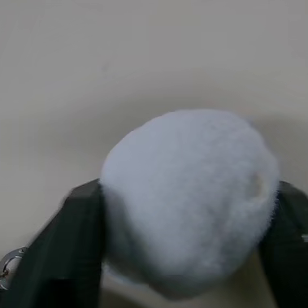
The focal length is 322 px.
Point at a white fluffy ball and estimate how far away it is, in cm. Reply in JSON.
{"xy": [185, 194], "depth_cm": 7.2}
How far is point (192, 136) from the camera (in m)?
0.078
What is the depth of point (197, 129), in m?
0.080
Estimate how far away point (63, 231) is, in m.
0.069
